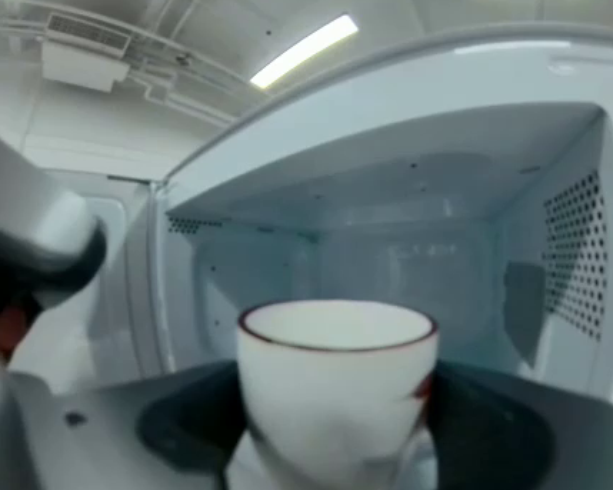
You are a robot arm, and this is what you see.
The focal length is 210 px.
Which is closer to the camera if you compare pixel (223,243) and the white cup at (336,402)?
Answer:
I'd say the white cup at (336,402).
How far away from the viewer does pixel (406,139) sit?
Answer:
I'd say 7.4 cm.
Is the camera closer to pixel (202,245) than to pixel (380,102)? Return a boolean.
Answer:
False
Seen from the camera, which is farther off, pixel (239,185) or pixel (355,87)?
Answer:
Pixel (239,185), by depth.
